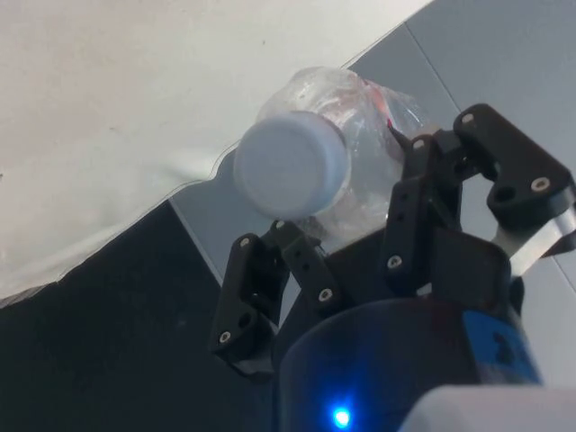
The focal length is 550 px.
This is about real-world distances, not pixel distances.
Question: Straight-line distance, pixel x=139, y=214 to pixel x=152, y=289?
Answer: 47.7 cm

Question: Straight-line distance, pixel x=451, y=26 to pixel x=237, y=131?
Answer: 76.6 cm

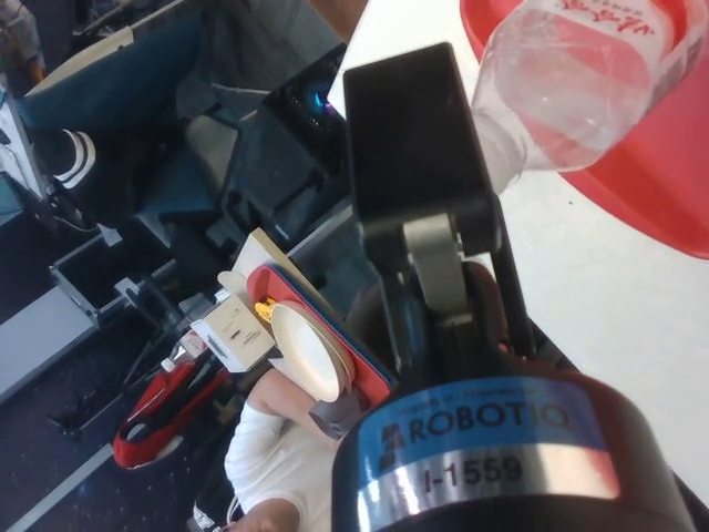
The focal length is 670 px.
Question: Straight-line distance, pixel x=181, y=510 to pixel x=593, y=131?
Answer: 465.1 cm

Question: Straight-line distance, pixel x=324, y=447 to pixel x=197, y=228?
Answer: 124.1 cm

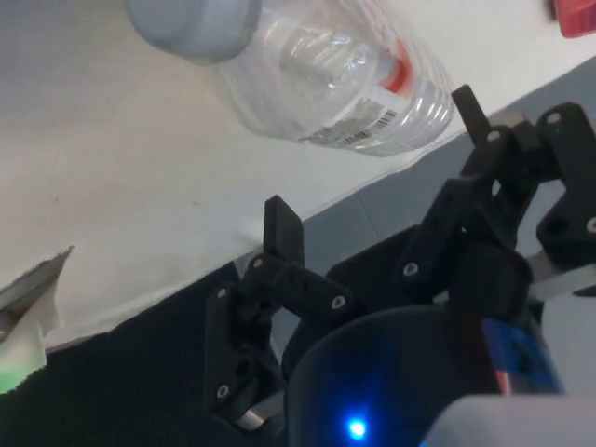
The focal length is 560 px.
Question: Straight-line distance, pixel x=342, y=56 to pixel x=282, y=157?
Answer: 27.5 cm

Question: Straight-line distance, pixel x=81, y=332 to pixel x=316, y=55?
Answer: 81.2 cm

